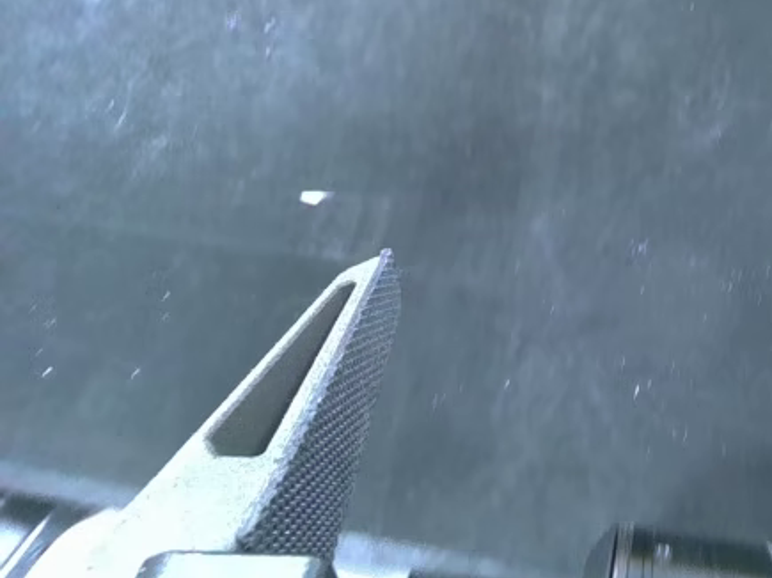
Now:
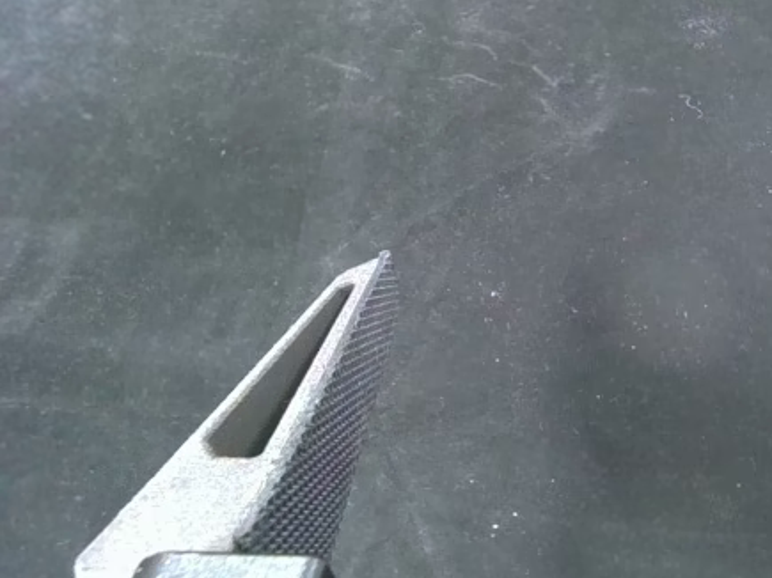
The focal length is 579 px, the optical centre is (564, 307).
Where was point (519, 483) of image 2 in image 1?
[652, 367]
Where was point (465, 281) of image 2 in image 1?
[622, 240]
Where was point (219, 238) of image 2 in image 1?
[469, 208]
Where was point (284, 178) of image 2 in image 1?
[506, 169]
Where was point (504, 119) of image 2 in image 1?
[651, 127]
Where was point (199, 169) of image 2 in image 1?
[454, 162]
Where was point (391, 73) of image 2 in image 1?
[573, 93]
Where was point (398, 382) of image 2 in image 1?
[579, 302]
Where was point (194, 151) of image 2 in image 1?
[450, 150]
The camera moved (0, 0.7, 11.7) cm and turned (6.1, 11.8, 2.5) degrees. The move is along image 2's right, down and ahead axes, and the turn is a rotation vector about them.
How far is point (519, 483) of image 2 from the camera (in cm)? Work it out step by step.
Same point in image 1: (652, 367)
Lens distortion: small
With the camera's turn undone = (652, 367) rotated by (-6.1, -11.8, -2.5) degrees = (536, 428)
Disparity in y = 428 - 483 = -55 px
Pixels from centre = 428 - 307 = 121 px
Depth = (focal length × move down - pixels from centre × move ahead) / disparity = (579 × 0.7 - 121 × 11.7) / (-55) = (405.3 - 1415.7) / (-55) = -1010.4 / (-55) = 18.4 cm
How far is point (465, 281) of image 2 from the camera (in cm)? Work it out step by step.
Same point in image 1: (622, 240)
Lens distortion: small
With the camera's turn undone = (622, 240) rotated by (-6.1, -11.8, -2.5) degrees = (501, 302)
Disparity in x = 501 - 465 = 36 px
Pixels from centre = 501 - 564 = -63 px
Depth = (focal length × move right - pixels from centre × move ahead) / disparity = (579 × 0 - (-63) × 11.7) / 36 = (0 - (-737.1)) / 36 = 737.1 / 36 = 20.5 cm
